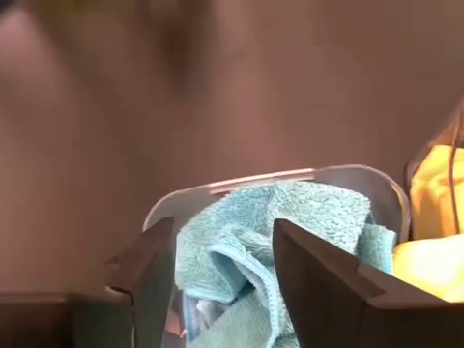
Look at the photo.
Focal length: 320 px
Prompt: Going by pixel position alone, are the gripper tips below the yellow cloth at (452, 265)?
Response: No.

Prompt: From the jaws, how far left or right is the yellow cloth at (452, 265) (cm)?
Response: 13.9 centimetres right, approximately.

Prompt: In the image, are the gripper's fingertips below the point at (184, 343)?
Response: No.

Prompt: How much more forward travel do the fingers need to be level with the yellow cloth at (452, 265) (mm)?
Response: 57 millimetres.

